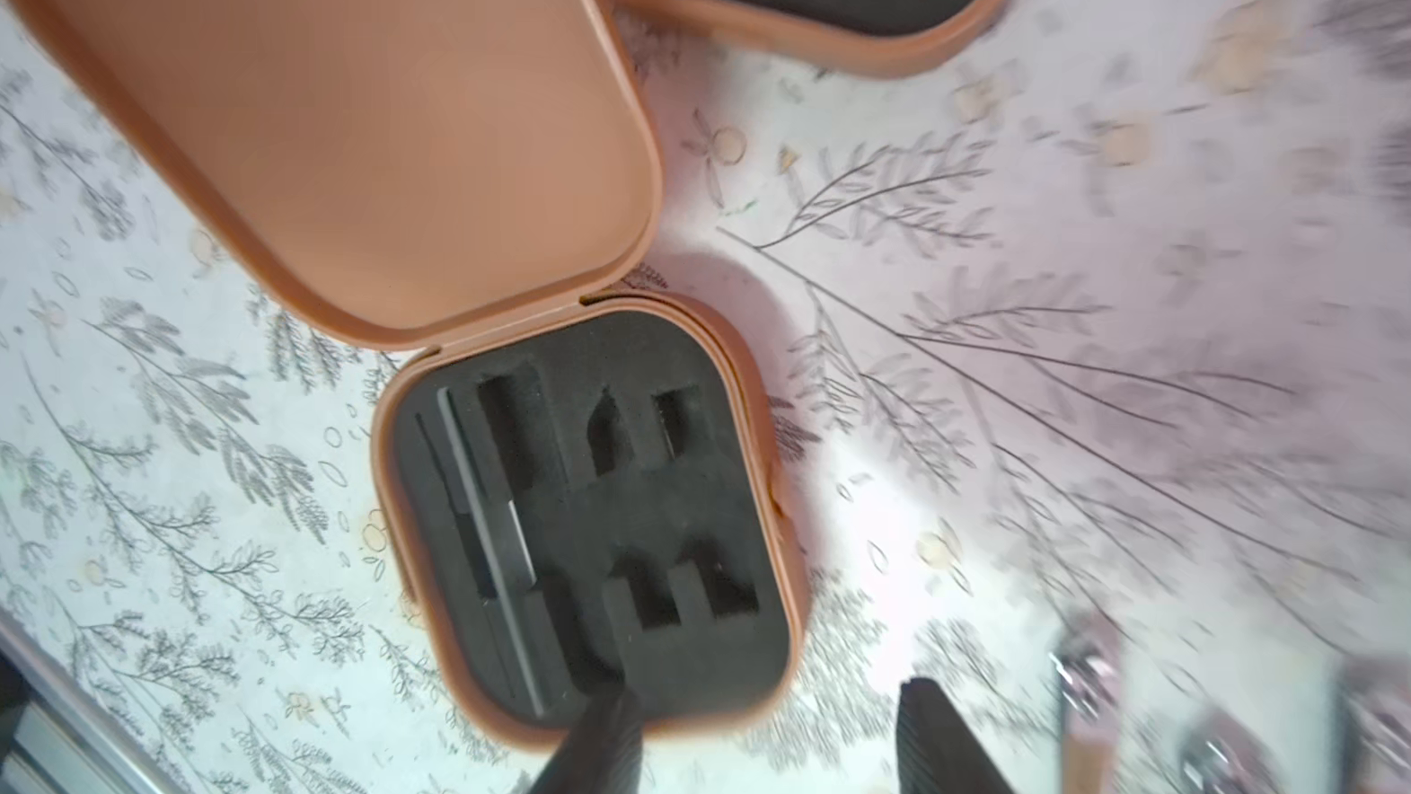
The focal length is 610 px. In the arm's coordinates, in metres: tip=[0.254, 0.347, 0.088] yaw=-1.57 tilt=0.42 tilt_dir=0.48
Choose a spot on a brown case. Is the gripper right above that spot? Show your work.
Brown case: pixel (334, 31)
Going straight down, the gripper lands at: (815, 574)
Offset right in the image: about -0.083 m
Offset up in the image: about 0.108 m
Image right, in the arm's axes = (cos(yaw), sin(yaw)) = (cos(-1.57), sin(-1.57)) = (0.001, -1.000)
Image up, in the arm's axes = (-sin(yaw), cos(yaw)) = (1.000, 0.001)
Move = offset right * image right + offset up * image up = -0.083 * (0.001, -1.000) + 0.108 * (1.000, 0.001) = (0.108, 0.083) m
Target = tip + move = (0.254, 0.347) + (0.108, 0.083) = (0.362, 0.430) m
Length of the move = sqrt(0.108^2 + 0.083^2) = 0.136 m
Lined up (within 0.02 m)? 0.136 >= 0.02, so no
